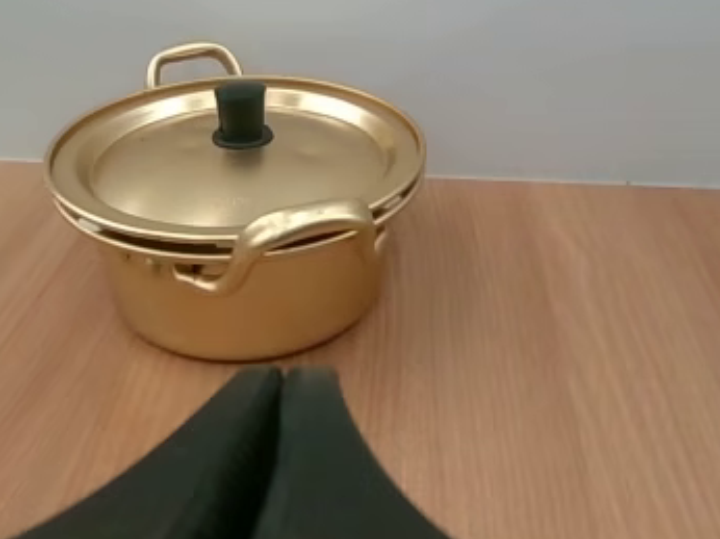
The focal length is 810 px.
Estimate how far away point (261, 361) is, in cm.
35.0
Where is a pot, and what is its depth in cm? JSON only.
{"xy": [238, 198], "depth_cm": 32.2}
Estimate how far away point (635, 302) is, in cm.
39.3
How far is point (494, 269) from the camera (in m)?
0.418
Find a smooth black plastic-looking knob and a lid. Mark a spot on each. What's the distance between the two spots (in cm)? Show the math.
Smooth black plastic-looking knob: at (242, 103), depth ≈ 35.6 cm
Lid: at (182, 161), depth ≈ 35.4 cm
Difference across the image ≈ 3.6 cm
Depth difference = 35.6 - 35.4 = 0.2 cm
Distance = sqrt(difference across the image^2 + depth difference^2) = sqrt(3.6^2 + 0.2^2) = 3.6 cm
